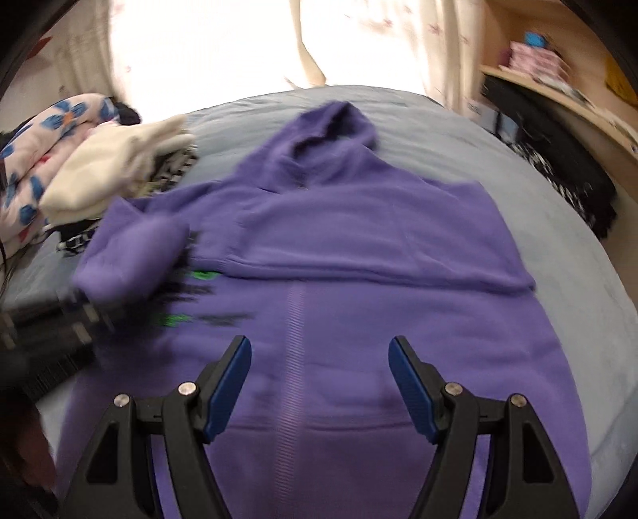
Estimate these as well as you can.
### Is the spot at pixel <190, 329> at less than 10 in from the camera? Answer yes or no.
Yes.

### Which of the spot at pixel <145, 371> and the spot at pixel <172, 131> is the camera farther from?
spot at pixel <172, 131>

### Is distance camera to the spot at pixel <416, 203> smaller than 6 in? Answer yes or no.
No.

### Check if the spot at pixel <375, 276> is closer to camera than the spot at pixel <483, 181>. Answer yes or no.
Yes.

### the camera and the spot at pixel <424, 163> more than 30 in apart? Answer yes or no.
No.

